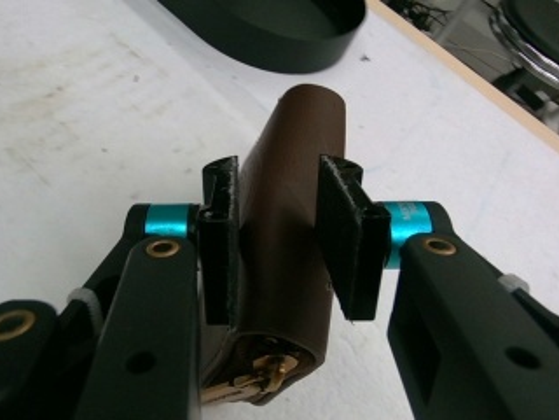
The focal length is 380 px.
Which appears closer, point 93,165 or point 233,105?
point 93,165

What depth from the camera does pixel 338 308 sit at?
19.3 cm

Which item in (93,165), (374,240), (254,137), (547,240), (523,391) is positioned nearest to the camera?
(523,391)

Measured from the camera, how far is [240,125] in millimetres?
234

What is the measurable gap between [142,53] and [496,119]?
297mm

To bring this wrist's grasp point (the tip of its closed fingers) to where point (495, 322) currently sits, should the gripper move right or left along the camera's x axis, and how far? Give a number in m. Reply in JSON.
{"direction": "right", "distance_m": 0.033}

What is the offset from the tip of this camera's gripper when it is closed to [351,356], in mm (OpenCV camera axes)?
(35, 62, 70)

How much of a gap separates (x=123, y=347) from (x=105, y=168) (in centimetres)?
15.5

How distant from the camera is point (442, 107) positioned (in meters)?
0.324

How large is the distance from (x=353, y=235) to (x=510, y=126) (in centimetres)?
32.7

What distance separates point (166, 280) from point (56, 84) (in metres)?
0.191

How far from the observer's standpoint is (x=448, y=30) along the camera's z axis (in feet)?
5.199

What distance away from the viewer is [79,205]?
6.73 inches

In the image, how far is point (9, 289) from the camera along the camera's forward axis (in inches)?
5.63

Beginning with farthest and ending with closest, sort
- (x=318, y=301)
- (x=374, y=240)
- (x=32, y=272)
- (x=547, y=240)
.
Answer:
1. (x=547, y=240)
2. (x=32, y=272)
3. (x=318, y=301)
4. (x=374, y=240)

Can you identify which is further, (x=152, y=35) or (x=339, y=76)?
(x=339, y=76)

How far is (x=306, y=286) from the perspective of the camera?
4.16 inches

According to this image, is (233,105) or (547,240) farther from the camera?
(547,240)

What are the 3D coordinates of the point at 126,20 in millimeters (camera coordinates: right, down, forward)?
(-104, -129, 249)

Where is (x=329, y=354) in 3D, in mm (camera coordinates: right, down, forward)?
(23, 67, 179)

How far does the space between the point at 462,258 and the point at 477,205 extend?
0.223m

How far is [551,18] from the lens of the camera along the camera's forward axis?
0.902m

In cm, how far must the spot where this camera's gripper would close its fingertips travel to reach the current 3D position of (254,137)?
13.2

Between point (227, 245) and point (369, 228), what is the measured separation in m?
0.031

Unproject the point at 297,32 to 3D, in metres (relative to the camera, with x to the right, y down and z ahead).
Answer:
(0.014, -0.143, 0.307)

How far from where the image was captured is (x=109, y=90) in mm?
213

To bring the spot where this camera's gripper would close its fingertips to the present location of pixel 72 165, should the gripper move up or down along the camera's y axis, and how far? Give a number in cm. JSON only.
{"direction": "up", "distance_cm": 2.9}
